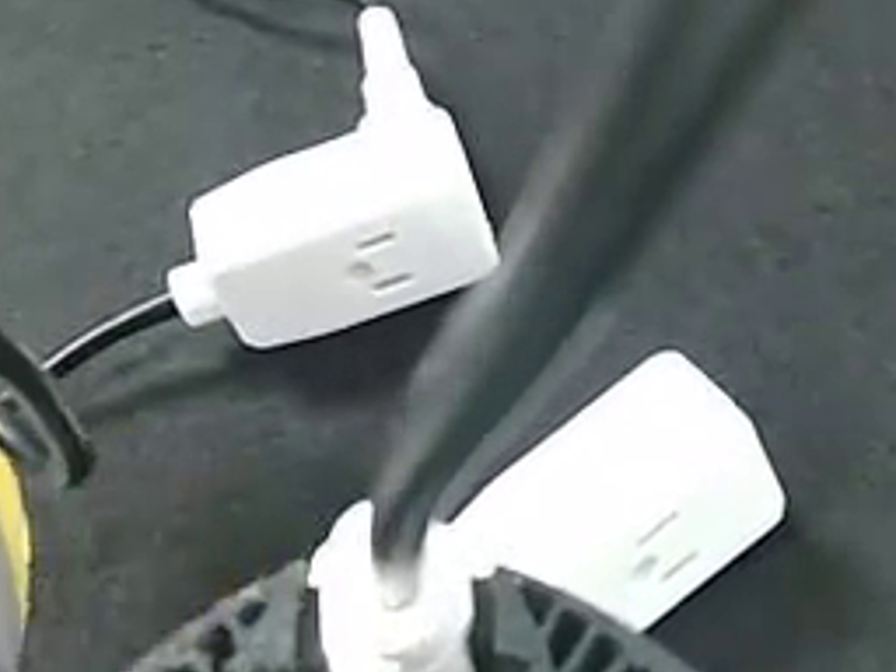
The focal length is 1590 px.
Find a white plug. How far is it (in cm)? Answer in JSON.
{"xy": [351, 229], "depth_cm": 26.4}
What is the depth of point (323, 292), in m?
0.270
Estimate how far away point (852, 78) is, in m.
0.278
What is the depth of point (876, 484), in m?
0.235
